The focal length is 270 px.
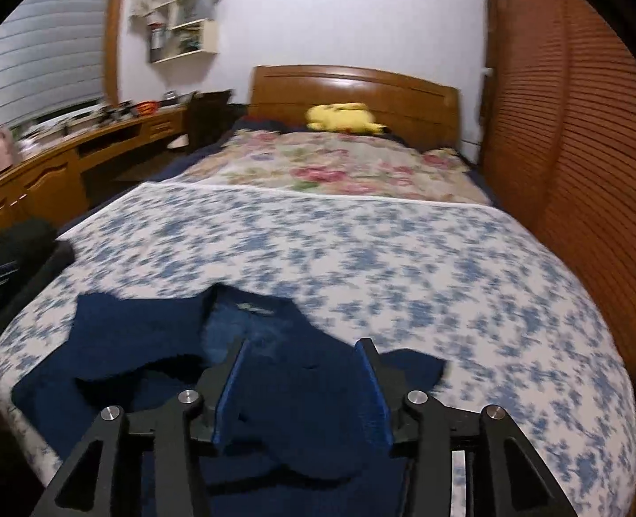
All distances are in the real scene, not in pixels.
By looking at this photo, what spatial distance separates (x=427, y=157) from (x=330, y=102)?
711 millimetres

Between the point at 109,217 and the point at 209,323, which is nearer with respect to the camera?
the point at 209,323

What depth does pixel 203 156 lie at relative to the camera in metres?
1.14

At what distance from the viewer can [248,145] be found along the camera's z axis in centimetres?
132.3

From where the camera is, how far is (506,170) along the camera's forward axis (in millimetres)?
1047

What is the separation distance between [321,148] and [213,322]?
3.910 feet

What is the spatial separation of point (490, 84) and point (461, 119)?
0.47 m

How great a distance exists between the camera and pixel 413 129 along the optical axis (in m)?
1.57

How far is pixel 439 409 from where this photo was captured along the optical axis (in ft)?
0.21

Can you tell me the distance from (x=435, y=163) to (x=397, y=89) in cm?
62.9

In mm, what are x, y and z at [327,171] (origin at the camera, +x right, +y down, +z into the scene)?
(39, -338, 1043)

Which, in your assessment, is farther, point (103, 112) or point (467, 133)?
point (467, 133)

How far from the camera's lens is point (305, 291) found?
44.1cm

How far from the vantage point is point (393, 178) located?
101.8 centimetres

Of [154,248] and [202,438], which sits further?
[154,248]

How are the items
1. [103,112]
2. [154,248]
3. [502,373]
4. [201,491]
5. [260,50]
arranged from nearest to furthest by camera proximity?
[201,491]
[502,373]
[154,248]
[103,112]
[260,50]

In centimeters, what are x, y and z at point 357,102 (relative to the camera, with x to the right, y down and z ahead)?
(26.0, -100.4, 157.5)

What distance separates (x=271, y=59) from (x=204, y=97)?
790 millimetres

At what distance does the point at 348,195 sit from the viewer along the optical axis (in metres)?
0.81

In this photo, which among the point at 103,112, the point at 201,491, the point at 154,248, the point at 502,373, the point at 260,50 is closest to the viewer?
the point at 201,491

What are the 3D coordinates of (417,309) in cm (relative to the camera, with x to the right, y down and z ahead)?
(15.9, 7.9, 41.8)

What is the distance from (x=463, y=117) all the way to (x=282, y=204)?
159.7cm

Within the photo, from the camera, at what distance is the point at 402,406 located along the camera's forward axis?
0.07 meters
